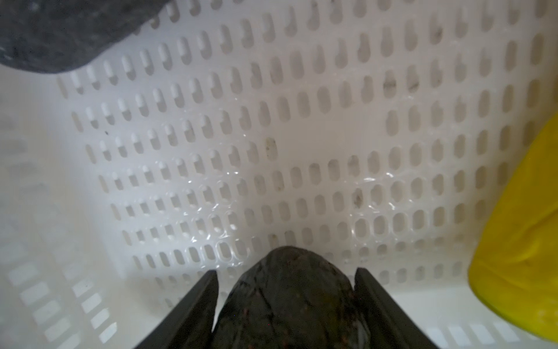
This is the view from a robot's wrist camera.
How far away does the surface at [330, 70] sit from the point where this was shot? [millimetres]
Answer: About 86 millimetres
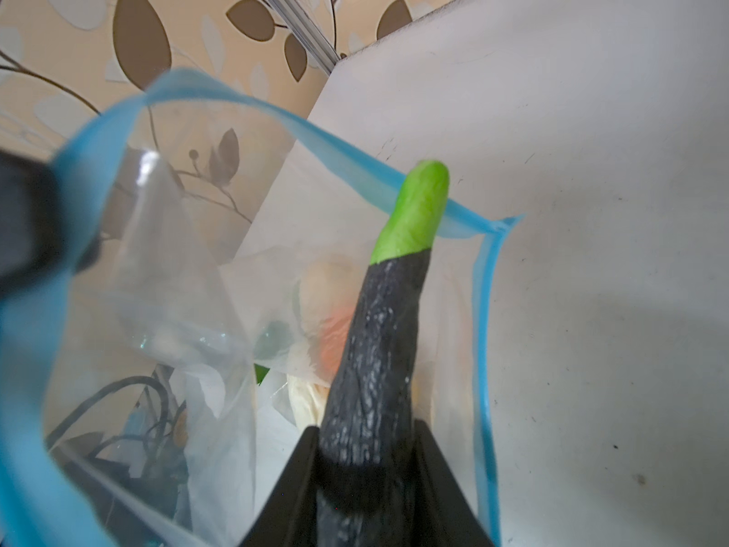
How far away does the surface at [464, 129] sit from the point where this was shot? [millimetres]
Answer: About 328 millimetres
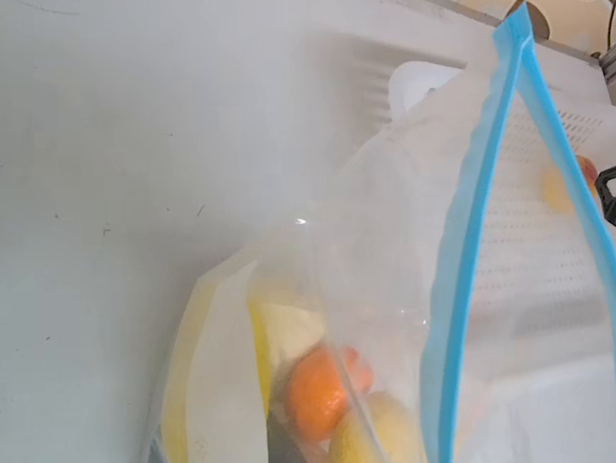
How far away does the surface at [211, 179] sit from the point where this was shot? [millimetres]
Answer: About 427 millimetres
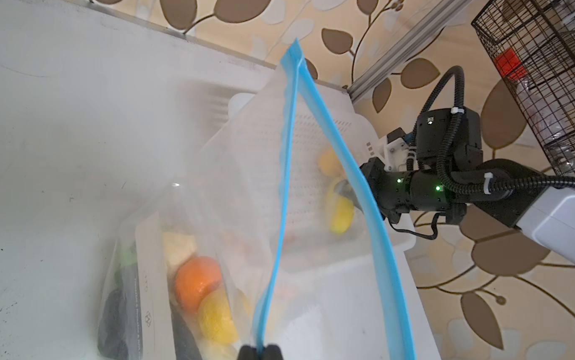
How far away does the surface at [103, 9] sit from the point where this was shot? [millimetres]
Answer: About 478 millimetres
